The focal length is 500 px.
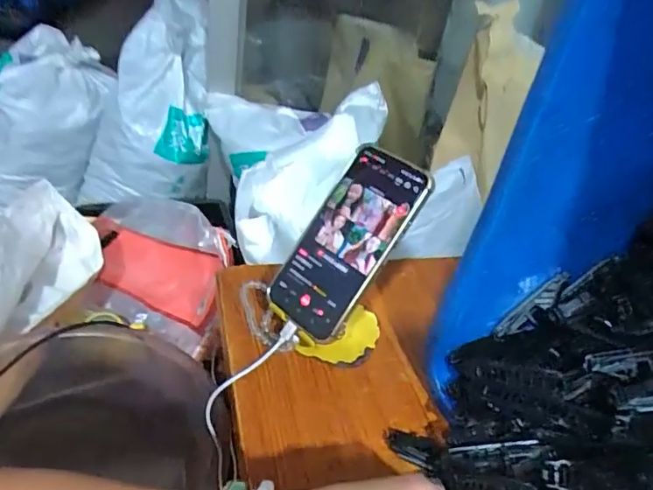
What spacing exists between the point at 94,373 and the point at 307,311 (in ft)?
1.316

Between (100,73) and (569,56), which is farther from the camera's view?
(100,73)

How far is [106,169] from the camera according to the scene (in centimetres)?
114.2

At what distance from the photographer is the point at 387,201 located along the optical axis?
1.401 ft

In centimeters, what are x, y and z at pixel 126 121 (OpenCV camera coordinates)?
(-43.7, -27.0, 108.5)

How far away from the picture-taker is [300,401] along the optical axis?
0.412 m

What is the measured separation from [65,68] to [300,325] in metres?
1.046

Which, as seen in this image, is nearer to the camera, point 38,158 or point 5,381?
point 5,381

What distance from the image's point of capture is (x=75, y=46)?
119.6 cm

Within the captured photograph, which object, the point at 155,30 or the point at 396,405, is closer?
the point at 396,405

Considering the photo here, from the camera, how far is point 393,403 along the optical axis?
1.397 feet

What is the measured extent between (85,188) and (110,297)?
45.4 cm

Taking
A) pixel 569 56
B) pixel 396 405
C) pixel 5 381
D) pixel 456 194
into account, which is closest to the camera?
pixel 569 56

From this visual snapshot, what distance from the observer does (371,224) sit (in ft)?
1.397

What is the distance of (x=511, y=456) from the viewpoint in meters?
0.352

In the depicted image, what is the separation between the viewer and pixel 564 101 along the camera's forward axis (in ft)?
1.025

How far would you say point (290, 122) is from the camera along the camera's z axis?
3.725 feet

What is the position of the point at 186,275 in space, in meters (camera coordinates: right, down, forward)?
(-0.246, 0.053, 0.877)

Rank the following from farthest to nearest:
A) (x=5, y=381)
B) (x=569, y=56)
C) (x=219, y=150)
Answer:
(x=219, y=150) > (x=5, y=381) > (x=569, y=56)

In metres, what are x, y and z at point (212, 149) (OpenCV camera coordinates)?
(-0.268, -0.225, 1.166)

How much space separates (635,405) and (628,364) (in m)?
0.031

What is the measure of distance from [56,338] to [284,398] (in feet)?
1.315

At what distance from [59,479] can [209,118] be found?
0.973m
